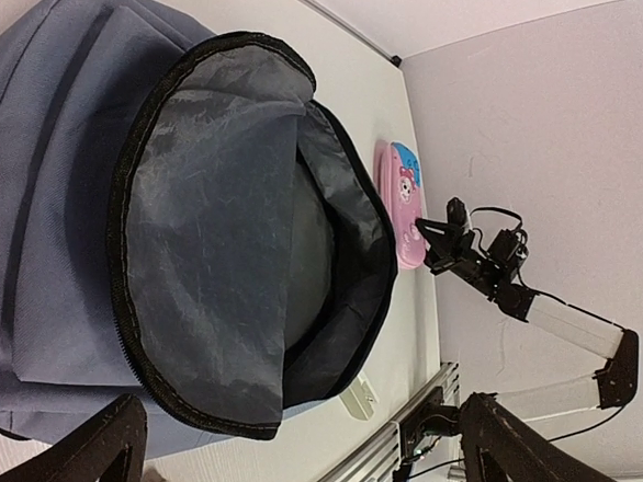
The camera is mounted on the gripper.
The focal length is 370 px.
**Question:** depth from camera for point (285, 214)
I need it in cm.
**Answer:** Its depth is about 28.2cm.

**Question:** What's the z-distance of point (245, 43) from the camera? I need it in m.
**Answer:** About 0.218m.

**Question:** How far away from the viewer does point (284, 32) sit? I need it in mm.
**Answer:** It's 472mm away.

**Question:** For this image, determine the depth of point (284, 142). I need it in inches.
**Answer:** About 11.1in from the camera.

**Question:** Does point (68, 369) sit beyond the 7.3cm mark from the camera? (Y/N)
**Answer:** Y.

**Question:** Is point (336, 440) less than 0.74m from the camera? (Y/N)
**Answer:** Y.

